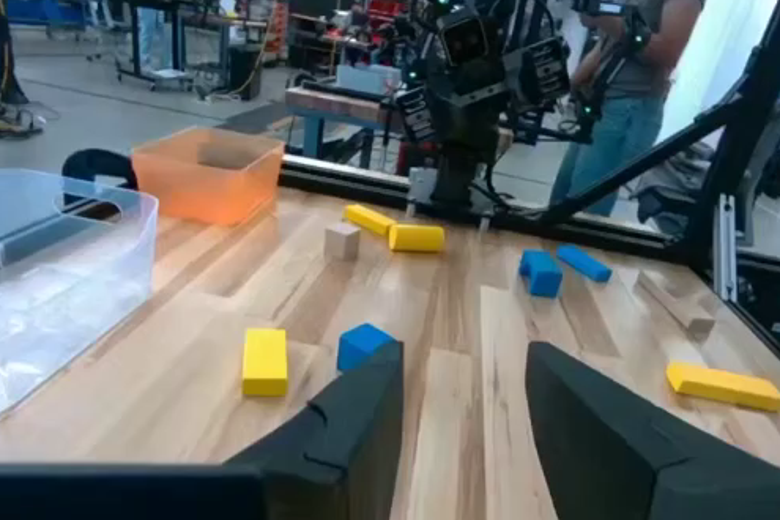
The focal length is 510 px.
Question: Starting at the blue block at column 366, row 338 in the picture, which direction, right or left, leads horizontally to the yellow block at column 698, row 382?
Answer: Right

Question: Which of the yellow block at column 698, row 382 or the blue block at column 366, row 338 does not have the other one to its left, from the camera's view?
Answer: The blue block

